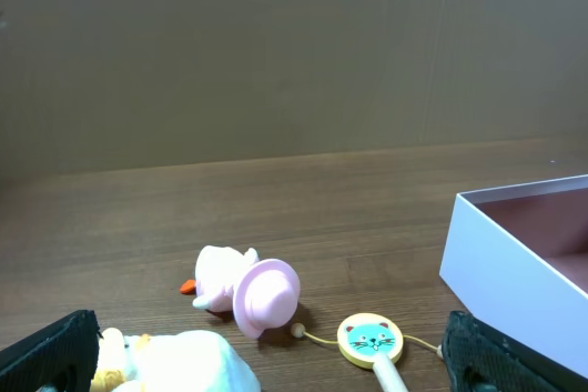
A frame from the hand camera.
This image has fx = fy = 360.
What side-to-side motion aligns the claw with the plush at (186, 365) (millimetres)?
Close to 50 mm left.
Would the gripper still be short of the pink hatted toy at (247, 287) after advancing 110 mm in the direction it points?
yes
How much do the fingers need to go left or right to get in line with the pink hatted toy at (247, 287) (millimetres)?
My estimate is 19 mm left.
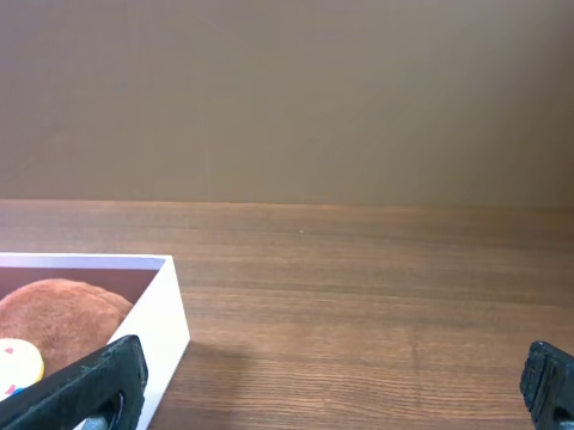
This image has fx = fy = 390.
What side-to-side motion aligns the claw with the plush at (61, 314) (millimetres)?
Close to 194 mm left.
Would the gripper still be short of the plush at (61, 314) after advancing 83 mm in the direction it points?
yes
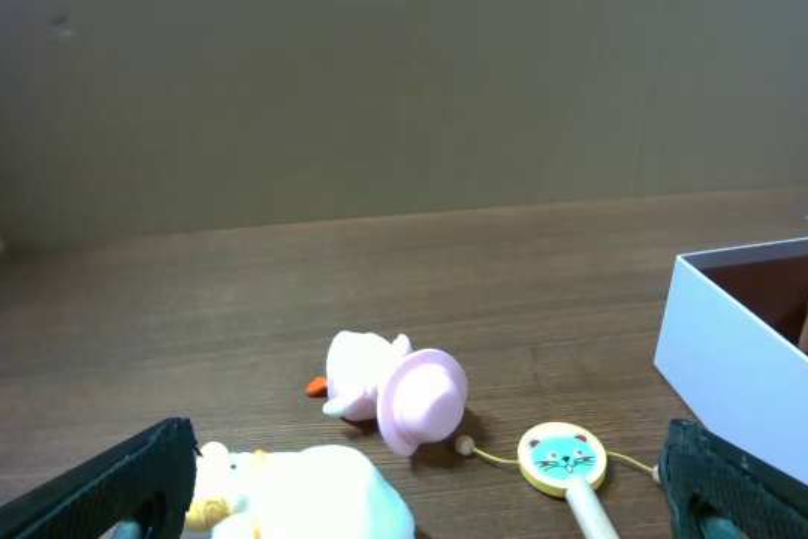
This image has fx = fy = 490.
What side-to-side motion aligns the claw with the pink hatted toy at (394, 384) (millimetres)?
Close to 21 mm left.
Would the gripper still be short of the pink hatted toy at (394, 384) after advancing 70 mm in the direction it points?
yes
